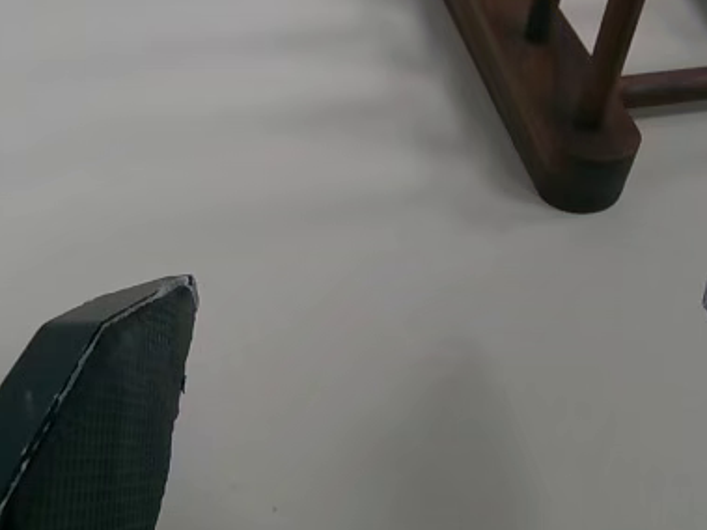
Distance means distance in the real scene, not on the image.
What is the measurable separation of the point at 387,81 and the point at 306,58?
2.7 centimetres

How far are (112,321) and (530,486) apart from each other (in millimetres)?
88

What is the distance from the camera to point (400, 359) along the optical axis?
0.508 feet

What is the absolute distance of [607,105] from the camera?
0.175 meters

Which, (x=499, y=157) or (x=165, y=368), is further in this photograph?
(x=499, y=157)

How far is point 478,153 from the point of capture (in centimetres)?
19.9

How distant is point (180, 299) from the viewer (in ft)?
0.323

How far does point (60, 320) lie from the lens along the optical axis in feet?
0.262

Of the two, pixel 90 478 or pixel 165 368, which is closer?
pixel 90 478

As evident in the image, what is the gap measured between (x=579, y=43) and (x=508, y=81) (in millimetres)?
24

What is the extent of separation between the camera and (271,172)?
19.3 centimetres

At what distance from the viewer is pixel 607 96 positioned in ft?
0.567

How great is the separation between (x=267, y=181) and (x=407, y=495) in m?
0.090

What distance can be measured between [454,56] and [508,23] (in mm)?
25

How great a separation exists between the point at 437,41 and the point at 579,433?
139 mm

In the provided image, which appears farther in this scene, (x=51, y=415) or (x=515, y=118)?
(x=515, y=118)

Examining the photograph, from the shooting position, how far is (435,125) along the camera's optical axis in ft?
0.675

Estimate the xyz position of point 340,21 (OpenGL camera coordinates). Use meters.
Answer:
(-0.004, 0.080, -0.239)

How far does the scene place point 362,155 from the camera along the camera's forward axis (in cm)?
19.8

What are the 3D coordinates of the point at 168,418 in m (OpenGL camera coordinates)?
(-0.023, -0.019, -0.094)

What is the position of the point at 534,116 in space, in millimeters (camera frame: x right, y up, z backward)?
(46, 38, -185)

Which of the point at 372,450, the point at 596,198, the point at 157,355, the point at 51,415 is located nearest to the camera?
the point at 51,415

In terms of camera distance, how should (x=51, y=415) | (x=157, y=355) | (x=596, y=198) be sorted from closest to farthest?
(x=51, y=415)
(x=157, y=355)
(x=596, y=198)
